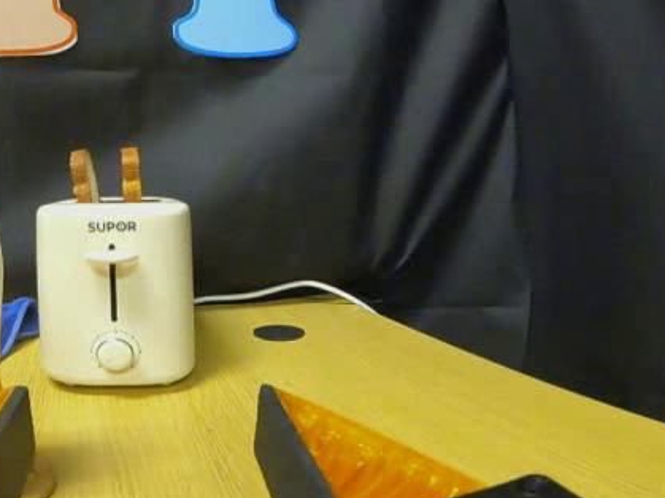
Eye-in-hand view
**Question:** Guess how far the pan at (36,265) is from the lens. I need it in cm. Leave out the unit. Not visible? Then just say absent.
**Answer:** absent

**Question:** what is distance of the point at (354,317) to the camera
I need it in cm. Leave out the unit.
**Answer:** 62.9

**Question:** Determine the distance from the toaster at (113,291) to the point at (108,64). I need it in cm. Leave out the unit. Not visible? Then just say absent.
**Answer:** 35.4

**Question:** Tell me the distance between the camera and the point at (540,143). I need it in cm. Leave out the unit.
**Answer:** 61.2

